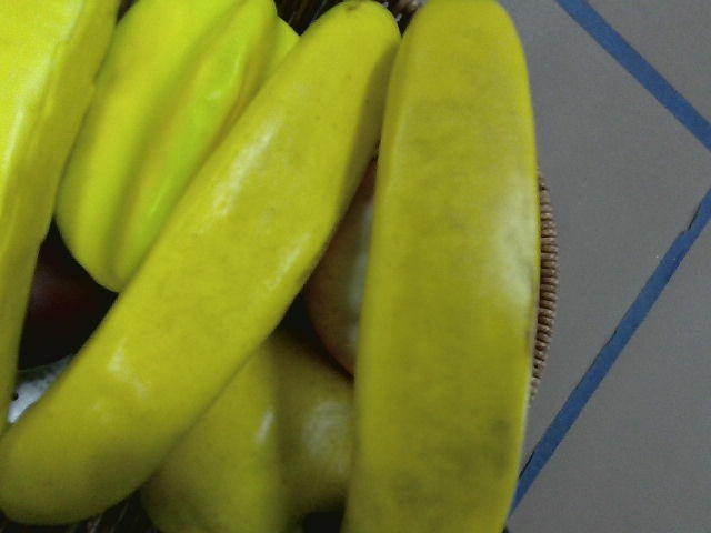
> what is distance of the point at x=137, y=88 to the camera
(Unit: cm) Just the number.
13.9
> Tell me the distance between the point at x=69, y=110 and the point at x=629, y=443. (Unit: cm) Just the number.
28.2
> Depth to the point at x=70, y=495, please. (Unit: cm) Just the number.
11.9
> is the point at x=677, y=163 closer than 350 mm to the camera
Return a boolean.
true
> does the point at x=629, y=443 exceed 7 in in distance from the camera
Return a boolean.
true
